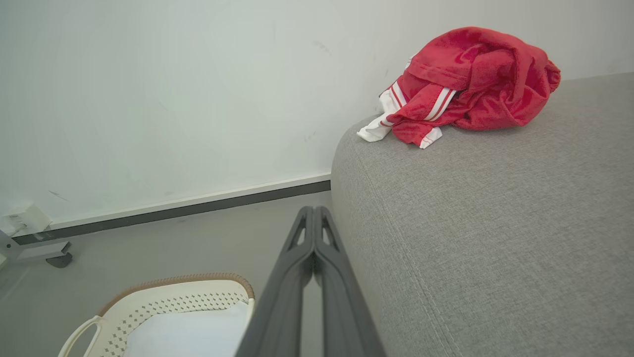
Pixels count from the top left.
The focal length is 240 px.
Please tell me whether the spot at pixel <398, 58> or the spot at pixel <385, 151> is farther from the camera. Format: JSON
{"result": "spot at pixel <398, 58>"}
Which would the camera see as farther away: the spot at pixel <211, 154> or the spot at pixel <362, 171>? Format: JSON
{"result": "spot at pixel <211, 154>"}
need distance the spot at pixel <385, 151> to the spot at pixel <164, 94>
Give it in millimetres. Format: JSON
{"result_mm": 590}
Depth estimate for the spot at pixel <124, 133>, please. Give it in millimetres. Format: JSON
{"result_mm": 658}
